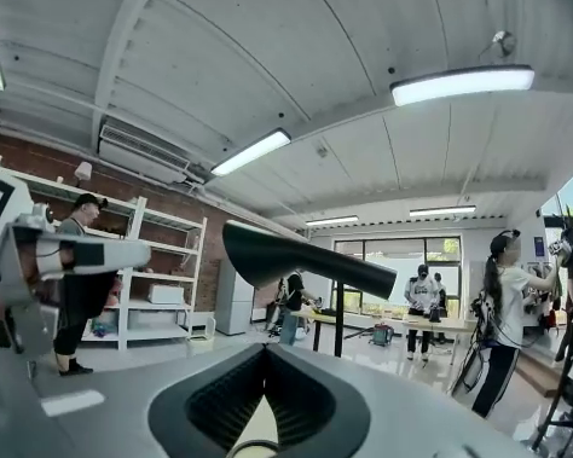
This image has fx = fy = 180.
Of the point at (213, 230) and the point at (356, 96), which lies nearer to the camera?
The point at (356, 96).
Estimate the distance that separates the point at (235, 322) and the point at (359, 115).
3.12 meters.
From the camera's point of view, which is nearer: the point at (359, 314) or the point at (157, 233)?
The point at (157, 233).
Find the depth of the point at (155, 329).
1.81 meters.
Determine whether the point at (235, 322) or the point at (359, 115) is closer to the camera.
The point at (359, 115).
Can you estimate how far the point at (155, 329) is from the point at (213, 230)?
1.91 meters.
